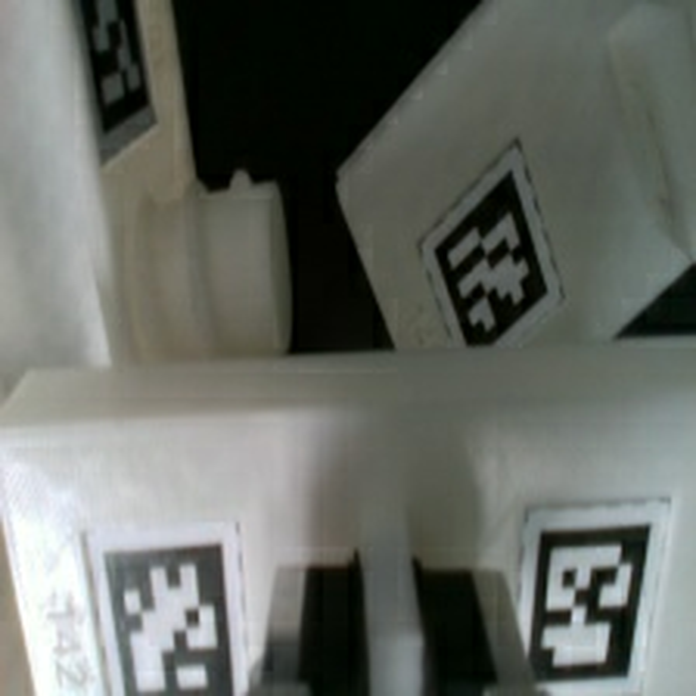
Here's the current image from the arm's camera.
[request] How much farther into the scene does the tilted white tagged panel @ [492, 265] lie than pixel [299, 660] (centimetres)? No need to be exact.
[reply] approximately 5 centimetres
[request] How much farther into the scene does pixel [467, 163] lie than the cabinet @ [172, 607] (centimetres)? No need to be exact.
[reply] approximately 3 centimetres
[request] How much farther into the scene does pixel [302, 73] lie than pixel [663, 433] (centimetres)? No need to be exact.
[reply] approximately 5 centimetres
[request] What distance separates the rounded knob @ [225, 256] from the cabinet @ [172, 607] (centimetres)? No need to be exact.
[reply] approximately 4 centimetres
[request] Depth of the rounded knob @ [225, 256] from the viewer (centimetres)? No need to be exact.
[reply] approximately 9 centimetres
